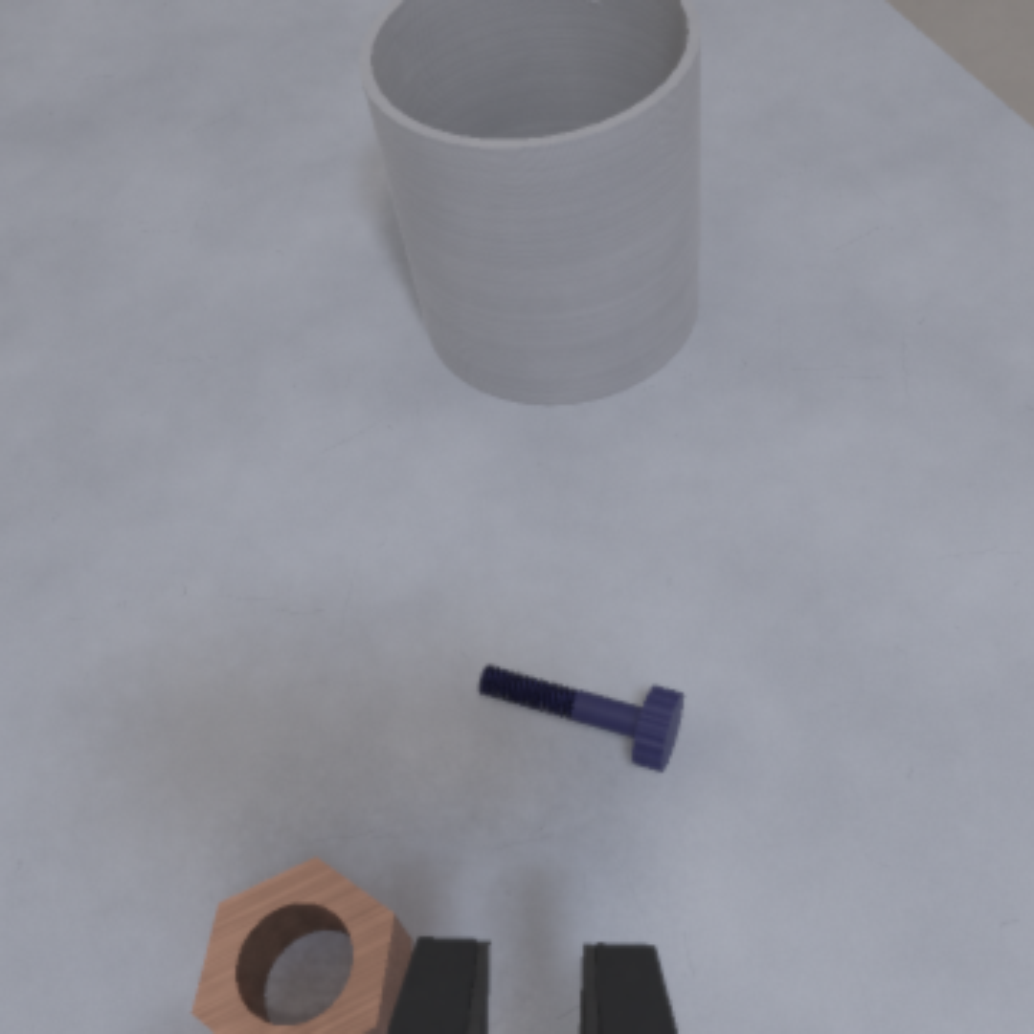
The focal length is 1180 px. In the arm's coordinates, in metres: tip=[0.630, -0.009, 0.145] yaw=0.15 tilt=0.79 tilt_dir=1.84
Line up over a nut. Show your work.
Nut: pixel (277, 929)
Where the gripper would land if lowered vertically: below the picture
Offset right in the picture ≈ -0.067 m
Offset up in the picture ≈ 0.035 m
Picture right, in the arm's axes = (cos(yaw), sin(yaw)) = (cos(0.15), sin(0.15)) = (0.989, 0.149)
Picture up, in the arm's axes = (-sin(yaw), cos(yaw)) = (-0.149, 0.989)
Move = offset right * picture right + offset up * picture up = -0.067 * (0.989, 0.149) + 0.035 * (-0.149, 0.989) = (-0.071, 0.025) m
Goal = tip + move = (0.630, -0.009) + (-0.071, 0.025) = (0.559, 0.016) m
Length of the move = sqrt((-0.071)^2 + 0.025^2) = 0.075 m
Lined up before the move (within 0.02 m)? 0.075 >= 0.02, so no
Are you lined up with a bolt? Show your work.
Bolt: pixel (595, 710)
Where the gripper would land if lowered vertically: below the picture
Offset right in the picture ≈ 0.002 m
Offset up in the picture ≈ 0.085 m
Picture right, in the arm's axes = (cos(yaw), sin(yaw)) = (cos(0.15), sin(0.15)) = (0.989, 0.149)
Picture up, in the arm's axes = (-sin(yaw), cos(yaw)) = (-0.149, 0.989)
Move = offset right * picture right + offset up * picture up = 0.002 * (0.989, 0.149) + 0.085 * (-0.149, 0.989) = (-0.011, 0.084) m
Goal = tip + move = (0.630, -0.009) + (-0.011, 0.084) = (0.619, 0.075) m
Length of the move = sqrt((-0.011)^2 + 0.084^2) = 0.085 m
Lined up (within 0.02 m)? 0.085 >= 0.02, so no
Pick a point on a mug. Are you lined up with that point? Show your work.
Mug: pixel (552, 219)
Where the gripper would land if lowered vertically: below the picture
Offset right in the picture ≈ -0.007 m
Offset up in the picture ≈ 0.191 m
Picture right, in the arm's axes = (cos(yaw), sin(yaw)) = (cos(0.15), sin(0.15)) = (0.989, 0.149)
Picture up, in the arm's axes = (-sin(yaw), cos(yaw)) = (-0.149, 0.989)
Move = offset right * picture right + offset up * picture up = -0.007 * (0.989, 0.149) + 0.191 * (-0.149, 0.989) = (-0.035, 0.188) m
Goal = tip + move = (0.630, -0.009) + (-0.035, 0.188) = (0.595, 0.179) m
Length of the move = sqrt((-0.035)^2 + 0.188^2) = 0.191 m
Lined up (within 0.02 m)? 0.191 >= 0.02, so no
